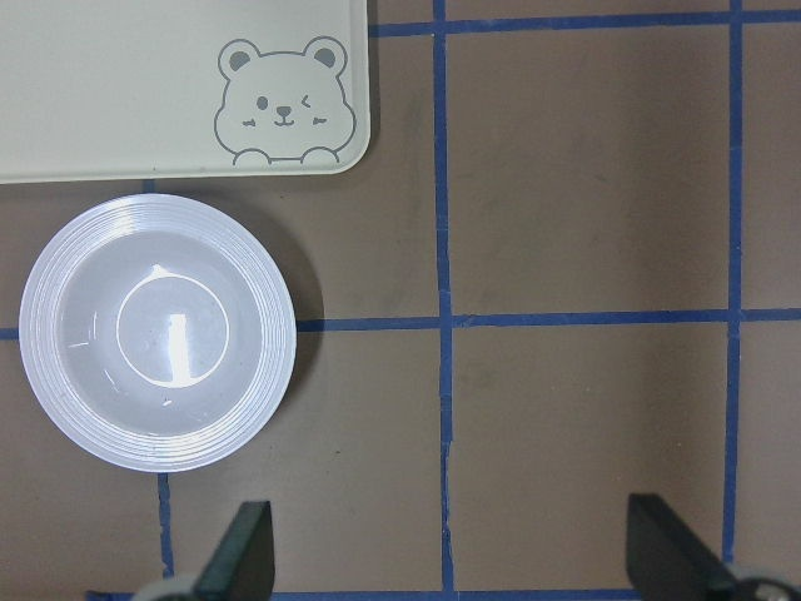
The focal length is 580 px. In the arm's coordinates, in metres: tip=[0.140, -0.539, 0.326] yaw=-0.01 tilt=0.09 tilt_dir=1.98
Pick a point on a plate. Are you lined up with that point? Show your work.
Plate: at (157, 316)
Going straight down, the gripper lands at: (433, 364)
Offset right in the image ≈ -0.230 m
Offset up in the image ≈ 0.045 m
Image right, in the arm's axes = (cos(yaw), sin(yaw)) = (cos(-0.01), sin(-0.01)) = (1.000, -0.010)
Image up, in the arm's axes = (-sin(yaw), cos(yaw)) = (0.010, 1.000)
Move = offset right × image right + offset up × image up = -0.230 × (1.000, -0.010) + 0.045 × (0.010, 1.000) = (-0.230, 0.047) m
Goal = tip + move = (0.140, -0.539) + (-0.230, 0.047) = (-0.090, -0.492) m
Distance to move = √((-0.230)² + 0.047²) = 0.235 m
Lined up (within 0.02 m)? 0.235 ≥ 0.02, so no
